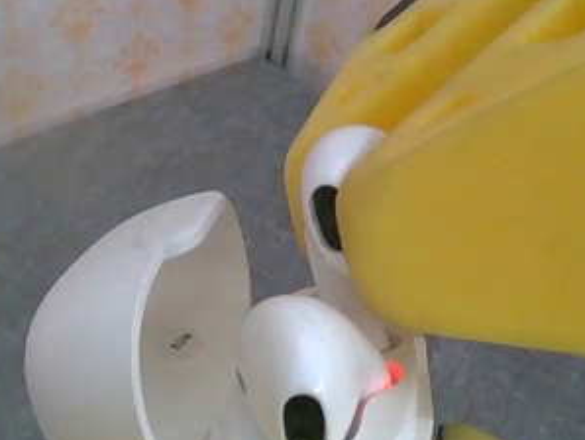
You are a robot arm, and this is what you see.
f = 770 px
> In a mirror-image copy of this picture, where would the lid be relative to the white earbud located at (309,368): right or left?
right
> Looking from the camera, should the label 'the white earbud located at (309,368) is on the left of the lid' be rejected?
yes
